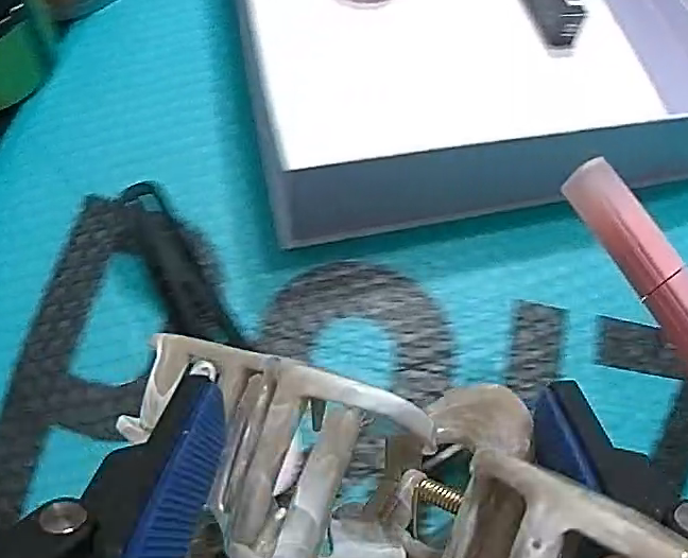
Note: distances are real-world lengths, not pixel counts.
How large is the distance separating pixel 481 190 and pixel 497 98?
0.239ft

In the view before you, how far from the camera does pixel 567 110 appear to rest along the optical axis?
316 mm

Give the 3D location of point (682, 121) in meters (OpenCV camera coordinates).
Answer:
(0.149, -0.067, 0.255)

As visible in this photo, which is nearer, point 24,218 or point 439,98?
point 24,218

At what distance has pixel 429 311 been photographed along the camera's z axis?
272mm

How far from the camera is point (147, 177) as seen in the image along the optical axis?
0.952ft

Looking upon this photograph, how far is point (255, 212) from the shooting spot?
0.939 ft

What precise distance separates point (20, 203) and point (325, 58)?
0.168 m

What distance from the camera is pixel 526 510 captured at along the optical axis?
8.8 cm

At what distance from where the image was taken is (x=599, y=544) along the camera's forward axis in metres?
0.077

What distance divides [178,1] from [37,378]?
21.8 cm

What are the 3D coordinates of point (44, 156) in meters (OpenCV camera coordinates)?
(-0.148, -0.057, 0.292)

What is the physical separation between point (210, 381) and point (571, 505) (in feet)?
0.214

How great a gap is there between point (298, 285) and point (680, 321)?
15.9 centimetres

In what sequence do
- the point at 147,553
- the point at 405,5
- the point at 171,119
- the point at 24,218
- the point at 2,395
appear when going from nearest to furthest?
the point at 147,553 < the point at 2,395 < the point at 24,218 < the point at 171,119 < the point at 405,5

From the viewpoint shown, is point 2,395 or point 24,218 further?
point 24,218

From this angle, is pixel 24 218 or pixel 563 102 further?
pixel 563 102

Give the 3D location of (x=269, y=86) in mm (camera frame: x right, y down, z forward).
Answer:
(-30, -75, 246)

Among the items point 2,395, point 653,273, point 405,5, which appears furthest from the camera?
point 405,5

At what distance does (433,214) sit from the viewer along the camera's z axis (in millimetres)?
281

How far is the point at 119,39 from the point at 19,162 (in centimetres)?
8.9

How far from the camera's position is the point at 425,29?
1.088ft

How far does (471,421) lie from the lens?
11.5cm
